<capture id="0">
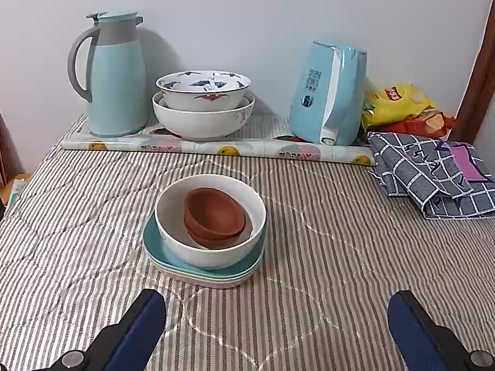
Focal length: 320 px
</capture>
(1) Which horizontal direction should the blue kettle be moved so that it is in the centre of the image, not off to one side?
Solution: left
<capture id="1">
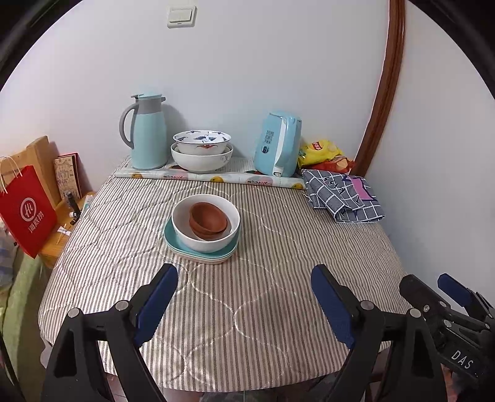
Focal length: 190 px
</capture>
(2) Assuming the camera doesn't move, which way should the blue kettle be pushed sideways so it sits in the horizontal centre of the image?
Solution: right
